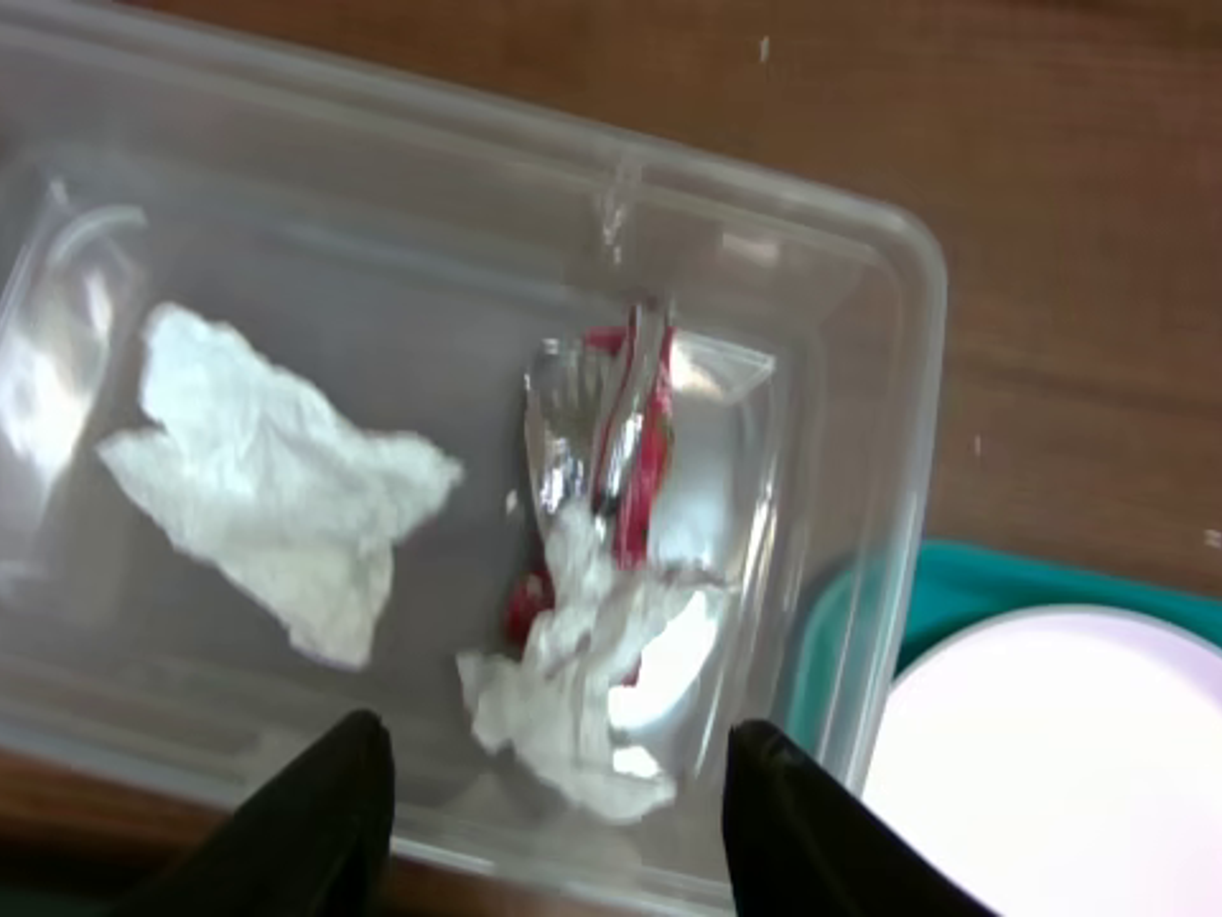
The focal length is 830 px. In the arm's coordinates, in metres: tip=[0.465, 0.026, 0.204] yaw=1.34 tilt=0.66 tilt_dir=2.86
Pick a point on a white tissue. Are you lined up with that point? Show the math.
White tissue: at (286, 495)
Going straight down, the gripper lands at: (538, 677)
Error right in the image ≈ -0.085 m
Error up in the image ≈ 0.057 m
Image right, in the arm's axes = (cos(yaw), sin(yaw)) = (cos(1.34), sin(1.34)) = (0.229, 0.973)
Image up, in the arm's axes = (-sin(yaw), cos(yaw)) = (-0.973, 0.229)
Move = error right · image right + error up · image up = -0.085 · (0.229, 0.973) + 0.057 · (-0.973, 0.229) = (-0.075, -0.070) m
Goal = tip + move = (0.465, 0.026) + (-0.075, -0.070) = (0.390, -0.044) m
Length of the move = √((-0.075)² + (-0.070)²) = 0.103 m
Lined up (within 0.02 m)? 0.103 ≥ 0.02, so no
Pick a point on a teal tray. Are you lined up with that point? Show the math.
Teal tray: at (976, 584)
Going straight down, the gripper lands at: (538, 677)
Error right in the image ≈ 0.158 m
Error up in the image ≈ 0.031 m
Image right, in the arm's axes = (cos(yaw), sin(yaw)) = (cos(1.34), sin(1.34)) = (0.229, 0.973)
Image up, in the arm's axes = (-sin(yaw), cos(yaw)) = (-0.973, 0.229)
Move = error right · image right + error up · image up = 0.158 · (0.229, 0.973) + 0.031 · (-0.973, 0.229) = (0.006, 0.161) m
Goal = tip + move = (0.465, 0.026) + (0.006, 0.161) = (0.471, 0.187) m
Length of the move = √(0.006² + 0.161²) = 0.161 m
Lined up (within 0.02 m)? 0.161 ≥ 0.02, so no
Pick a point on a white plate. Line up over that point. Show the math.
White plate: at (1106, 778)
Going straight down, the gripper lands at: (538, 677)
Error right in the image ≈ 0.203 m
Error up in the image ≈ -0.036 m
Image right, in the arm's axes = (cos(yaw), sin(yaw)) = (cos(1.34), sin(1.34)) = (0.229, 0.973)
Image up, in the arm's axes = (-sin(yaw), cos(yaw)) = (-0.973, 0.229)
Move = error right · image right + error up · image up = 0.203 · (0.229, 0.973) + (-0.036) · (-0.973, 0.229) = (0.082, 0.189) m
Goal = tip + move = (0.465, 0.026) + (0.082, 0.189) = (0.547, 0.215) m
Length of the move = √(0.082² + 0.189²) = 0.206 m
Lined up before the move (within 0.02 m)? 0.206 ≥ 0.02, so no
